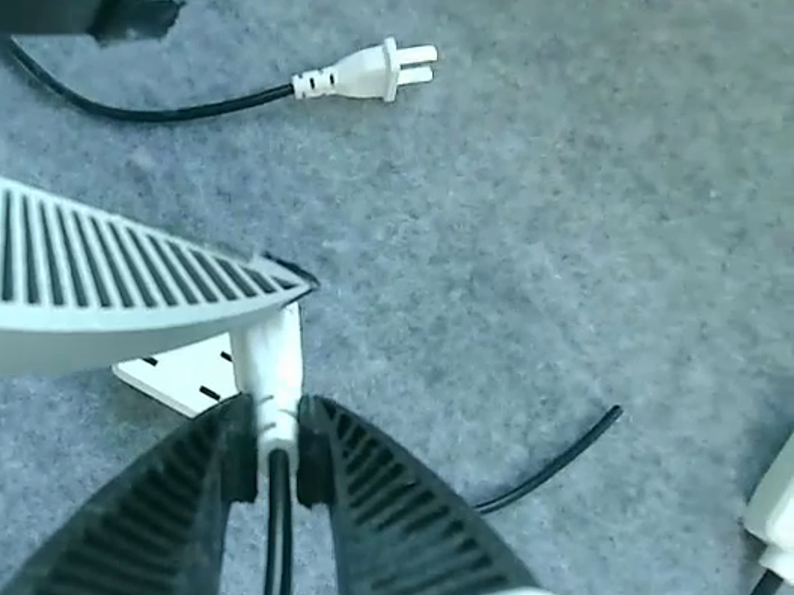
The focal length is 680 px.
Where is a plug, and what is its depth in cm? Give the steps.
Location: (374, 73)
Endpoints: (324, 96), (436, 51)
Apparent size = √((436 − 324)² + (96 − 51)²) = 121 px
True size ≈ 4.3 cm
Depth = focal length × true size / apparent size = 680 × 4.3 / 121 = 24.2 cm
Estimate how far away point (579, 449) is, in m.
0.22
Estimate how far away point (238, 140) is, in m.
0.24
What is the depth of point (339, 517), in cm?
9.6
